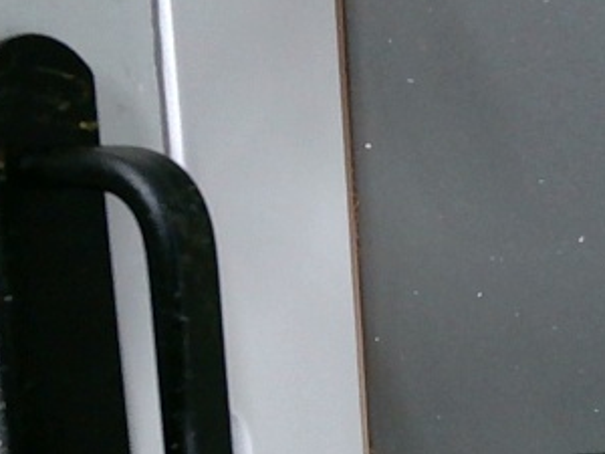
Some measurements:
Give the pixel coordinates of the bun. I can't spot any bun.
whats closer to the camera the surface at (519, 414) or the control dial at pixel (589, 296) The camera can't see the control dial from here.
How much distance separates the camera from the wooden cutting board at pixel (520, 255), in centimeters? This photo doesn't show any wooden cutting board.
